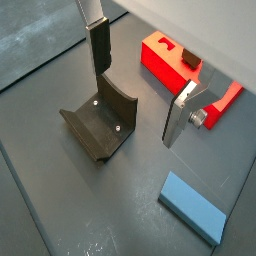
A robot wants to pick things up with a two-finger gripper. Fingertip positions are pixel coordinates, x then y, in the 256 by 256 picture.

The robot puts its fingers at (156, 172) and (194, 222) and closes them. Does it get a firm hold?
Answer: No

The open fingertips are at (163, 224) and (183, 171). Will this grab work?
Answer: Yes

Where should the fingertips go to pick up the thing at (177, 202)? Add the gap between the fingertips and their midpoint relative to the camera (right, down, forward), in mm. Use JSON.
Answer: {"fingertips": [[181, 228], [195, 189]], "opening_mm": 61, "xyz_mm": [110, 104, 268]}

